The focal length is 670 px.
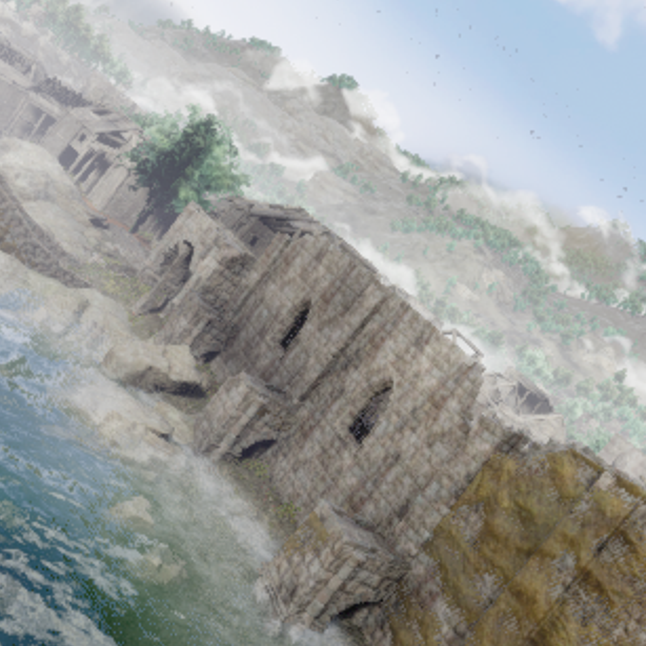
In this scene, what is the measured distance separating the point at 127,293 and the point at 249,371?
1235 cm

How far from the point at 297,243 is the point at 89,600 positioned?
2308cm

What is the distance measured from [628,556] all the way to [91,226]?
46.6m

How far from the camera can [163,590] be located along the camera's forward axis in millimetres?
20264

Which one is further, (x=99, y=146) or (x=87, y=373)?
(x=99, y=146)

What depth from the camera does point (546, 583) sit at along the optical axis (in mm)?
18700

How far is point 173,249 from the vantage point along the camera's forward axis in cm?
4173

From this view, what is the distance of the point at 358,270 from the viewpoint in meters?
32.6

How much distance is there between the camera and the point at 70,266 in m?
42.9

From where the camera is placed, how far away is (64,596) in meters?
18.0

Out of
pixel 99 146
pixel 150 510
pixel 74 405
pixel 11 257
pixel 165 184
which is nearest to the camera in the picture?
pixel 150 510

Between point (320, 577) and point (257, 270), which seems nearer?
point (320, 577)

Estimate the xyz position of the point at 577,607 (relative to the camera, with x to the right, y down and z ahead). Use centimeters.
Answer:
(718, 799, 1809)

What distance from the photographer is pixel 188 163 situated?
205ft

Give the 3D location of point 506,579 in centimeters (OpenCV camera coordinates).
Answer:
(562, 784, 1983)

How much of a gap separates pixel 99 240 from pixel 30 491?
3309 centimetres

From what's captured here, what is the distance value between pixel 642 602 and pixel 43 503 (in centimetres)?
1757

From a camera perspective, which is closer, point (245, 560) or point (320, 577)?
point (320, 577)

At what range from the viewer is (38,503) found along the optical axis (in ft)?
68.6

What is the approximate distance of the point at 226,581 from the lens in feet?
72.6

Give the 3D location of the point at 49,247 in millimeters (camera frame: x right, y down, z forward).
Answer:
(-16184, -4432, 42067)

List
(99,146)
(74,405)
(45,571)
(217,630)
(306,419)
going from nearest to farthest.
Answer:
(45,571) → (217,630) → (74,405) → (306,419) → (99,146)

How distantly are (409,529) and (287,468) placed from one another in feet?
25.5
